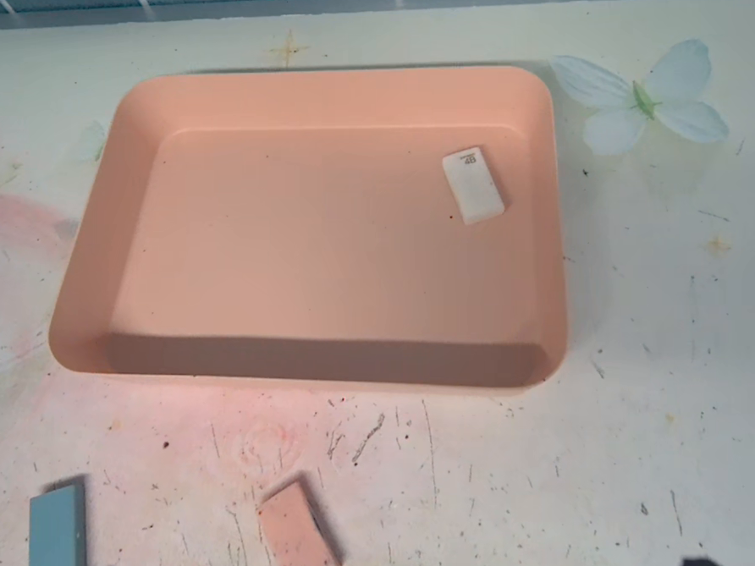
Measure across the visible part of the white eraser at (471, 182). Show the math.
Physical size ≈ 4.8 cm
Opposite edges: (459, 151), (486, 220)
Size in pixels = √((486 − 459)² + (220 − 151)²) = 74 px
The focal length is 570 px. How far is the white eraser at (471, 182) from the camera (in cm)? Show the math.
Distance = focal length × physical size ÷ size in pixels = 570 × 4.8 ÷ 74 = 37.0 cm
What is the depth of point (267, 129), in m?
0.408
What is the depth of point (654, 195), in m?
0.356
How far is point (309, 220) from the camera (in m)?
0.372
